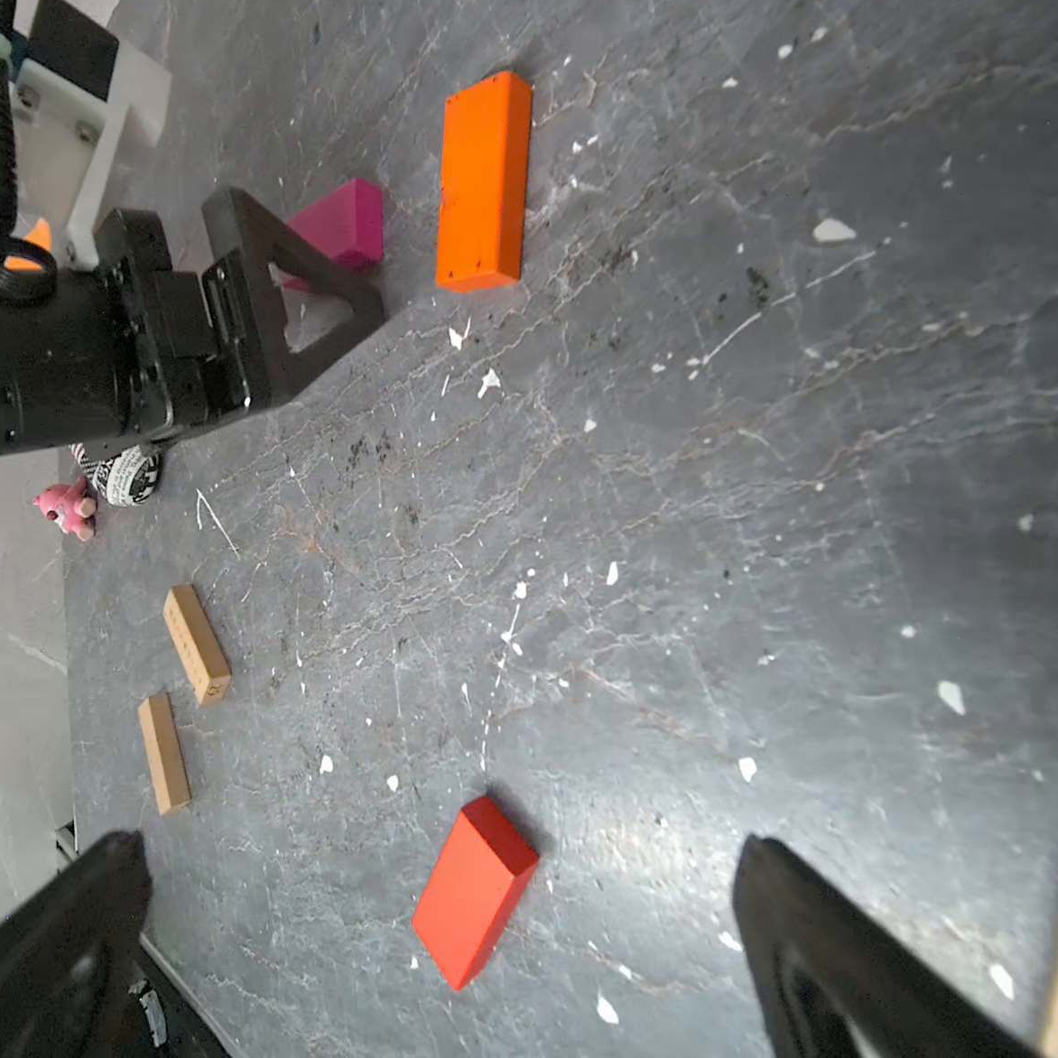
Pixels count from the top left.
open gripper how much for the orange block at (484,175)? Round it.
Looks like 0.03 m.
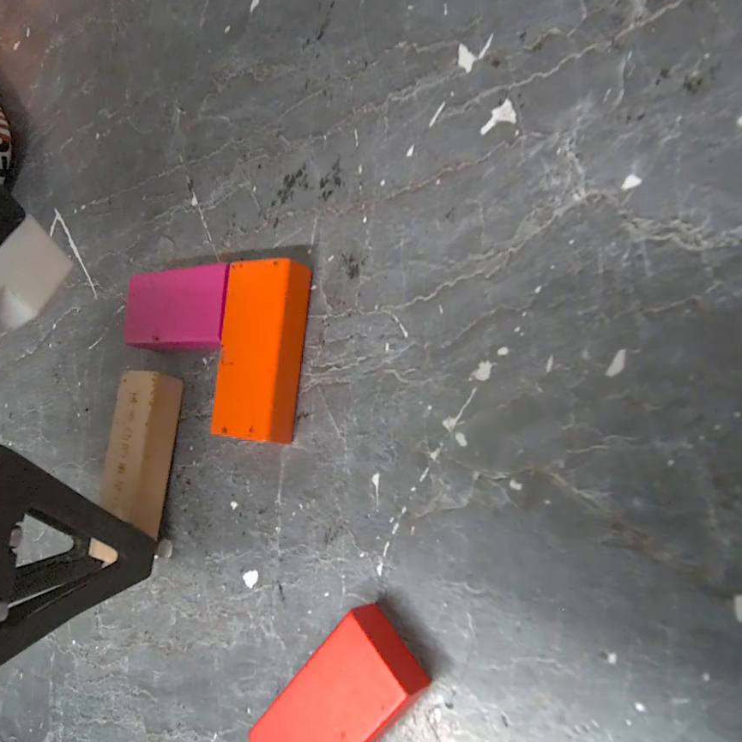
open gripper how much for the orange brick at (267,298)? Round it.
Looks like 0.03 m.
